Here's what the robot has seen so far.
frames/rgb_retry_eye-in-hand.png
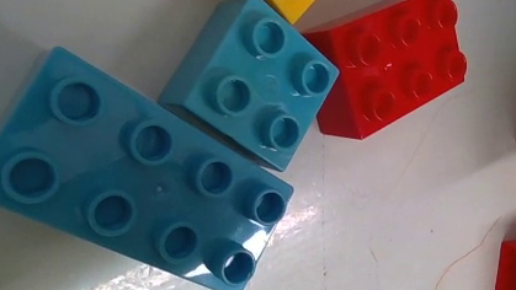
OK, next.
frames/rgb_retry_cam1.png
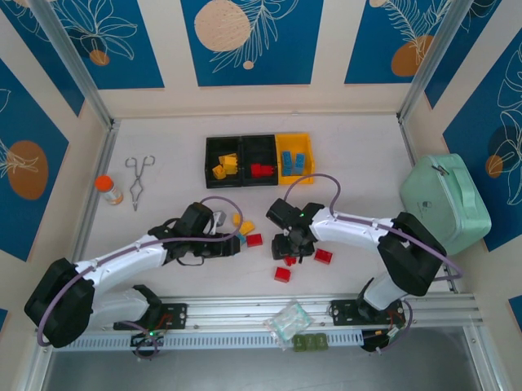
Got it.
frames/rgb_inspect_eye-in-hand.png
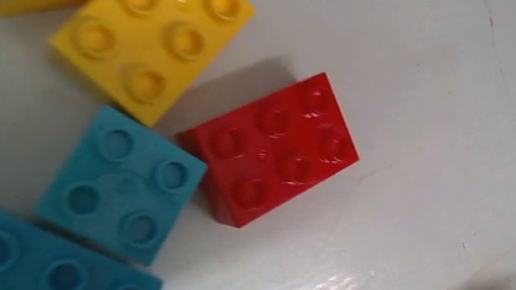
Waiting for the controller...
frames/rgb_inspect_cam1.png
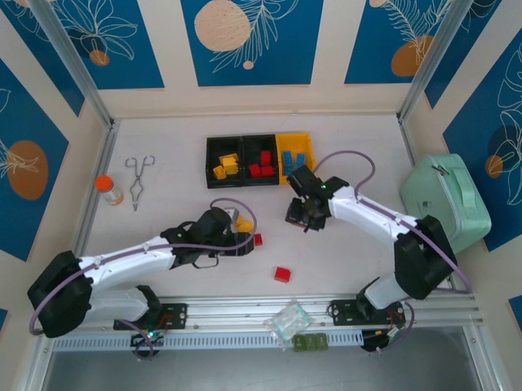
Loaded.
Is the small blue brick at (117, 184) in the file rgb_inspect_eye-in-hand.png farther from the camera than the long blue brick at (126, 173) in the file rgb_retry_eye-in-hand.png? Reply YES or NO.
YES.

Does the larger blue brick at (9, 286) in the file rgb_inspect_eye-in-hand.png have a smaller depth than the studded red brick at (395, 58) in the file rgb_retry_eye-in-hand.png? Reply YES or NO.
YES.

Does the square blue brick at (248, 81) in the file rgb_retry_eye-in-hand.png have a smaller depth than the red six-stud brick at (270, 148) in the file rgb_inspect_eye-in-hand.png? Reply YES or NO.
YES.

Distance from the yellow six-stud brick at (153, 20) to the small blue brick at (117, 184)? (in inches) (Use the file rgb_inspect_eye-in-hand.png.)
1.8

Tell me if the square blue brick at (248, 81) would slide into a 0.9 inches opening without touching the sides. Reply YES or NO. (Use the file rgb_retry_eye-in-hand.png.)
NO.

